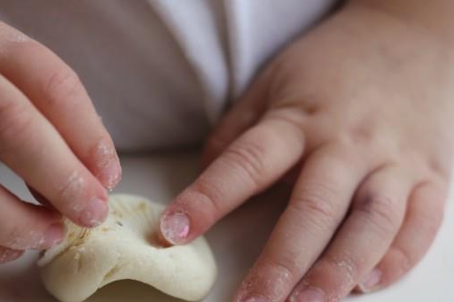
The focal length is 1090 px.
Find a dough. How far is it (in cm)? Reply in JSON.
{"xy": [127, 257], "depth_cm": 31.4}
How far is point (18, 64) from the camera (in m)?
0.301
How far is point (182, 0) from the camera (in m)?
0.382
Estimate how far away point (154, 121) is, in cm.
40.8
